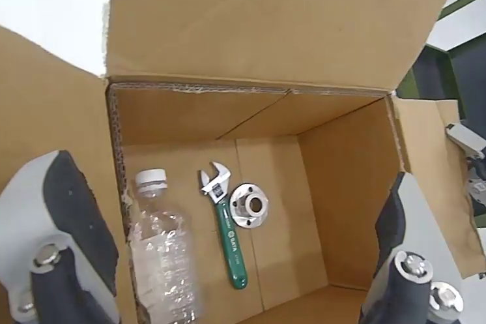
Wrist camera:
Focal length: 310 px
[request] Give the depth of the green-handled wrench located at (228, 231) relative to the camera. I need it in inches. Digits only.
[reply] 14.6
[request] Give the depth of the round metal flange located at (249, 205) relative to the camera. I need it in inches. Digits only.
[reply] 15.1
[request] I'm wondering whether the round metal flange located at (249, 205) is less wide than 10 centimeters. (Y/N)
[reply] Y
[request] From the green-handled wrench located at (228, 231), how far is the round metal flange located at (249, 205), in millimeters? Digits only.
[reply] 41
